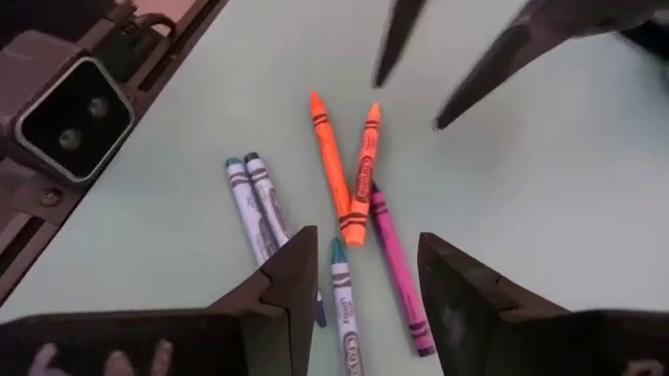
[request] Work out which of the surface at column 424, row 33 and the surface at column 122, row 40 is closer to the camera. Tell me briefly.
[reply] The surface at column 122, row 40 is closest.
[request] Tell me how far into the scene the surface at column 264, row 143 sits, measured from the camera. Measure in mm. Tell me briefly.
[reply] 187 millimeters, roughly.
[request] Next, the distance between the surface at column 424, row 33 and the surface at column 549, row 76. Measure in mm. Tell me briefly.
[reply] Somewhere around 97 millimeters.
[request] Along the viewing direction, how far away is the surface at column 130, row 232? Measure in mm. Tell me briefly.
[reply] It's about 157 millimeters away.
